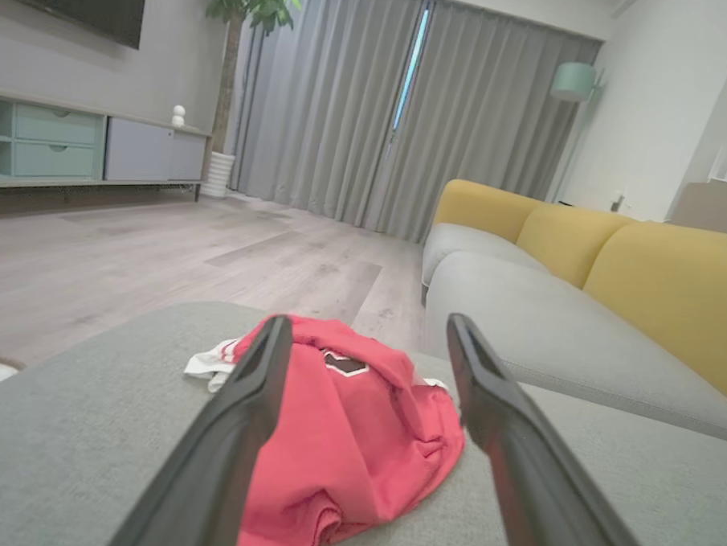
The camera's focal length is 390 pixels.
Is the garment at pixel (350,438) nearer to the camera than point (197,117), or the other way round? Pretty sure it's the garment at pixel (350,438).
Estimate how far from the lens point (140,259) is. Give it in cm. The depth is 155.0 cm.
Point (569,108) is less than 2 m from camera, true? no
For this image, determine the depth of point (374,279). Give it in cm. The camera is 216.2 cm from point (374,279).
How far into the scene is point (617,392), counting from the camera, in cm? Its depth is about 64.8 cm.
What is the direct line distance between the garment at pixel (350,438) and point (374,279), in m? Best guess: 1.952 m.
